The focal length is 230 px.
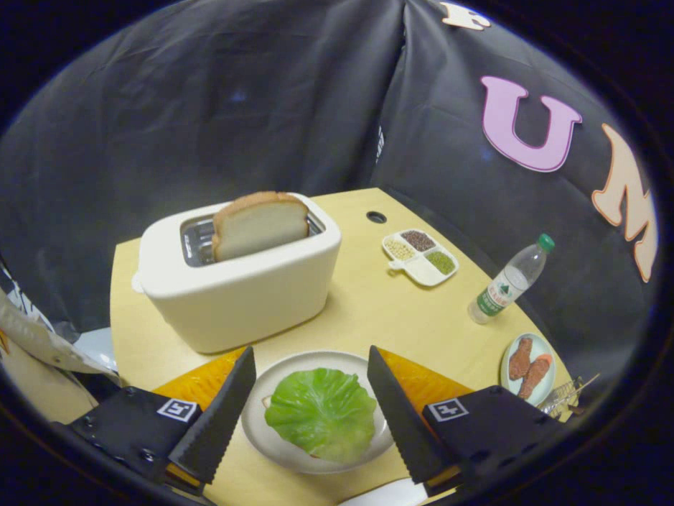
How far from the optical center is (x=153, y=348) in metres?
0.230

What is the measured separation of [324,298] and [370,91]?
70.5 centimetres

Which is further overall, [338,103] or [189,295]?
[338,103]

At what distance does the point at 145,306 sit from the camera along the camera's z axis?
273 mm

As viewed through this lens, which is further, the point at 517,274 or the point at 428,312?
the point at 428,312

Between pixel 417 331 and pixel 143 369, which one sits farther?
pixel 417 331

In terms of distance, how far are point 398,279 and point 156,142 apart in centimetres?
66.6

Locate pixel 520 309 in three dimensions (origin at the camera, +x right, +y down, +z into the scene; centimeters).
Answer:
(43.9, 14.5, 41.7)

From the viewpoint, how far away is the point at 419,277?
0.416m

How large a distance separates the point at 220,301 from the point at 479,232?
65.7 cm

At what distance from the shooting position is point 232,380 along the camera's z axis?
8.9 centimetres

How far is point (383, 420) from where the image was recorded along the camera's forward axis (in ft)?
0.701

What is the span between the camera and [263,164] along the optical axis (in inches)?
23.93

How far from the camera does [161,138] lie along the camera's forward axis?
387 mm

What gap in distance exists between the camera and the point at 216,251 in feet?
0.589

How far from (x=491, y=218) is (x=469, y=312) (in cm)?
32.6

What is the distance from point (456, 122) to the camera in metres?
0.494

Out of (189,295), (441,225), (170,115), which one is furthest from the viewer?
(441,225)

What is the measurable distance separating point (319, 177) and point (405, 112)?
380 millimetres

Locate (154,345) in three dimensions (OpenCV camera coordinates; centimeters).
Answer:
(-25.6, 14.8, 23.3)

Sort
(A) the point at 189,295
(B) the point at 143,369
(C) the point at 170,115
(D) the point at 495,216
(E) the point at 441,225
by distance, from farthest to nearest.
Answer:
(E) the point at 441,225
(D) the point at 495,216
(C) the point at 170,115
(B) the point at 143,369
(A) the point at 189,295

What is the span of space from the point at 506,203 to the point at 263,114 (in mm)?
684

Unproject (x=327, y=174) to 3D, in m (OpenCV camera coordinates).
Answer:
(-0.027, -0.298, 0.738)
